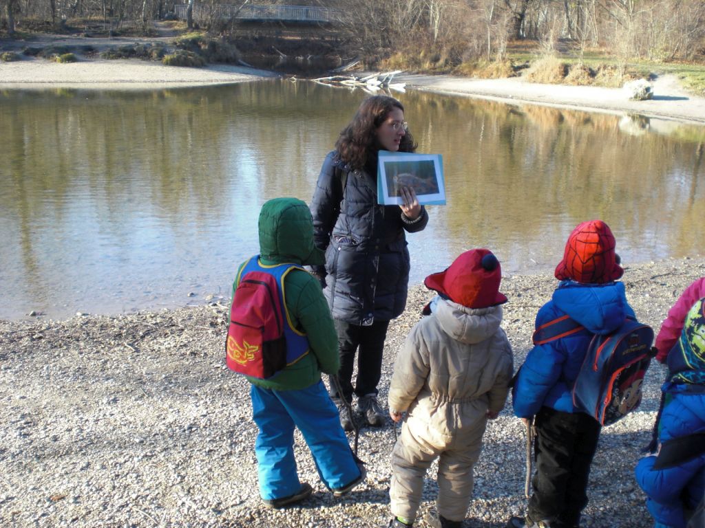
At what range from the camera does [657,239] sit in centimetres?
960

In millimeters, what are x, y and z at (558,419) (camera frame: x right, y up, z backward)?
(803, -609, -2658)

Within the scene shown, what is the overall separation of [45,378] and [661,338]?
3648 mm

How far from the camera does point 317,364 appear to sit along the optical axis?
2.88 m

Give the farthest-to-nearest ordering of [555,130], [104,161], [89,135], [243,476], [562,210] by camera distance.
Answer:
[555,130], [89,135], [104,161], [562,210], [243,476]

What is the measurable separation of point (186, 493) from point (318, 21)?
55222 mm

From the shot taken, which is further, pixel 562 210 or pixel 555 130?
pixel 555 130

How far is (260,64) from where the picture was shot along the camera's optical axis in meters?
49.0

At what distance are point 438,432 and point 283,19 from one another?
5520 cm

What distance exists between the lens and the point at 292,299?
2717 mm

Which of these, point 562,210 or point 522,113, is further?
point 522,113

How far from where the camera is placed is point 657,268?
7613 millimetres

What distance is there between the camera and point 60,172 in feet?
42.0

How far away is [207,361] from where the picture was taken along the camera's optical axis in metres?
4.69

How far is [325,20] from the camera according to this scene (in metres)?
53.7

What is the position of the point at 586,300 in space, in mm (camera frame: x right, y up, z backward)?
(847, -131, -2467)

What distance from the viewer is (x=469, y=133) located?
2022 cm

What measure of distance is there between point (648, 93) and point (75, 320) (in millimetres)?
27432

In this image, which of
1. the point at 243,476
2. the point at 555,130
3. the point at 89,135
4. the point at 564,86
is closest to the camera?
the point at 243,476

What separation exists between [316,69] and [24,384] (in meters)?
45.8

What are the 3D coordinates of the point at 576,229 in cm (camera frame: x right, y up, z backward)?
(85, 13, -258)

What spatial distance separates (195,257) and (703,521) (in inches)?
270

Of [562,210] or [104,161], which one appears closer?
[562,210]
